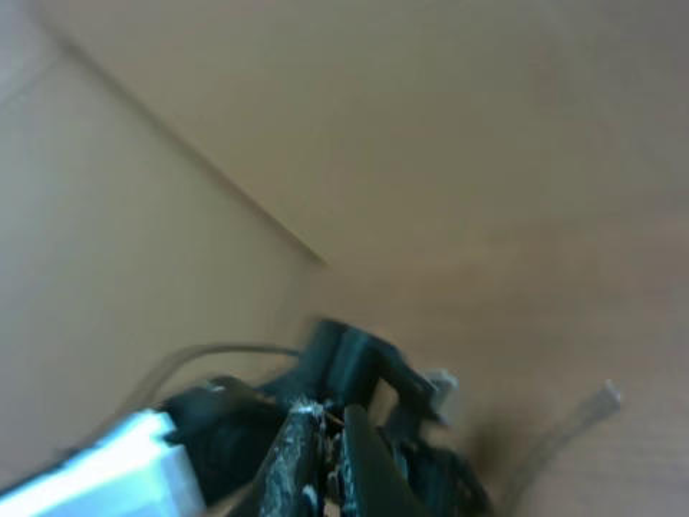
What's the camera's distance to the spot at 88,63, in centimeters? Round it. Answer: 85
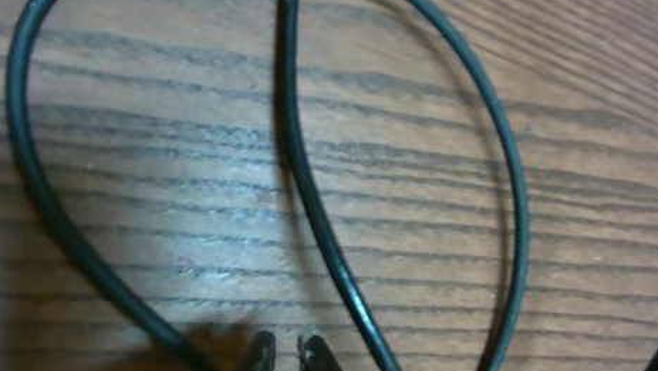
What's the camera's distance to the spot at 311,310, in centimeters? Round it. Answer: 12
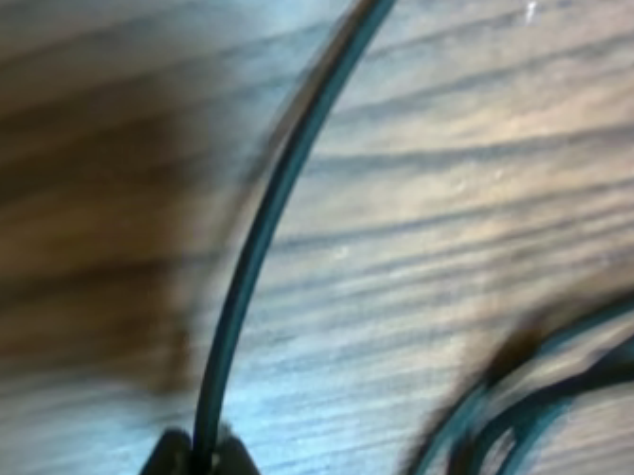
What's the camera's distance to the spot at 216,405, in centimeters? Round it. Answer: 9
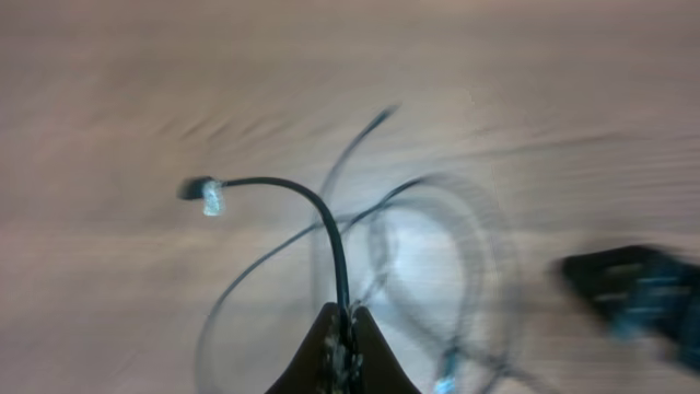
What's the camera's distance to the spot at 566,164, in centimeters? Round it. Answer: 41
